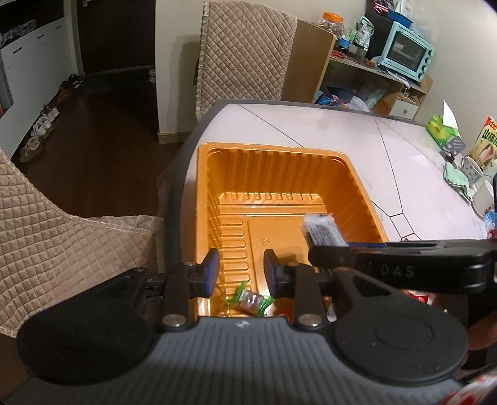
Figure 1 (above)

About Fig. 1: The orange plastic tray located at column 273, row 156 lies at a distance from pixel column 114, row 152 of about 139.4cm.
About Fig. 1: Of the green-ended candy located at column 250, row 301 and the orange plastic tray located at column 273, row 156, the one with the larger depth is the orange plastic tray.
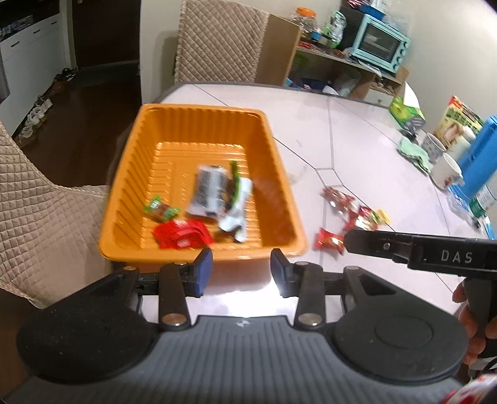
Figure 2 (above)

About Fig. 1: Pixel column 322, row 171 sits 32.1cm from the camera.
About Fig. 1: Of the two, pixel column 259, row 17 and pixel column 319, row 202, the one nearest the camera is pixel column 319, row 202.
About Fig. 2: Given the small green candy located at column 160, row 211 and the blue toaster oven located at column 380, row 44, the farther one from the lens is the blue toaster oven.
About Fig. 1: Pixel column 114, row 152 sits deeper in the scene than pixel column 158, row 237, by 105.6cm.
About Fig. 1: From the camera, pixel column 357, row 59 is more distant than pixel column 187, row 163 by 57.0cm.
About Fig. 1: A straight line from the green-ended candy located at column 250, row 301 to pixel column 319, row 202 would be 18.9cm long.
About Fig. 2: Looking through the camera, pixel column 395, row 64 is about 110.3cm away.
